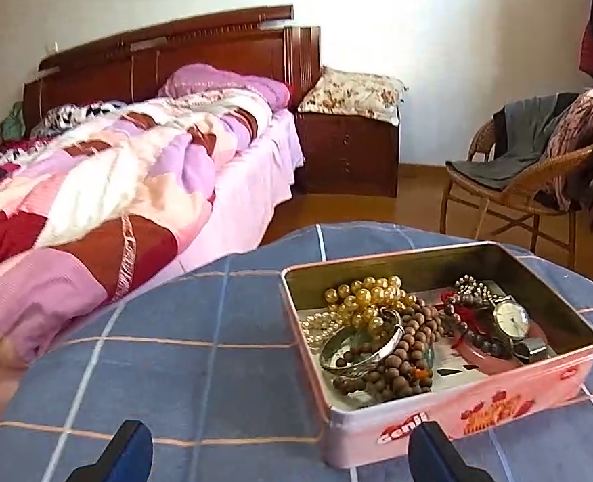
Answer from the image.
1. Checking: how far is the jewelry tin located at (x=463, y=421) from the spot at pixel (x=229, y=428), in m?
0.139 m or so.
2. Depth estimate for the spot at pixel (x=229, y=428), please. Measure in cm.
Approximately 23.2 cm.
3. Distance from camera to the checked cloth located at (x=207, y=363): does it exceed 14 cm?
Yes
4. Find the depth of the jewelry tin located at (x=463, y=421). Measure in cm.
About 20.4 cm.
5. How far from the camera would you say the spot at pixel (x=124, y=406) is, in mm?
243 mm, roughly.
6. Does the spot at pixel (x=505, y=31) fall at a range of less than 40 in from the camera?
No
